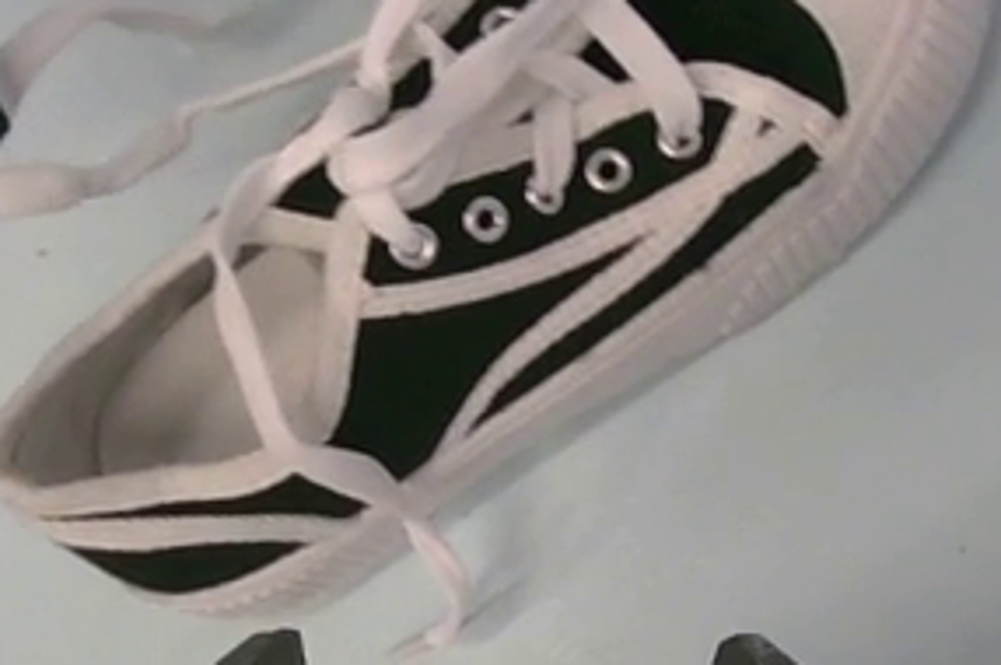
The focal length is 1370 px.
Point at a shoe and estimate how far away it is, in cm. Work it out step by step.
Pixel: (614, 127)
Edge pixels: (19, 505), (990, 6)
Apparent span = sqrt((990 - 19)^2 + (505 - 6)^2) = 1092 px
Actual span ≈ 22.4 cm
Distance from the camera = focal length * actual span / apparent span = 1370 * 22.4 / 1092 = 28.1 cm
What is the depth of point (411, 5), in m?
0.268
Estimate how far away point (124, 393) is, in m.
0.314
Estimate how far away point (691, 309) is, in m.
0.291
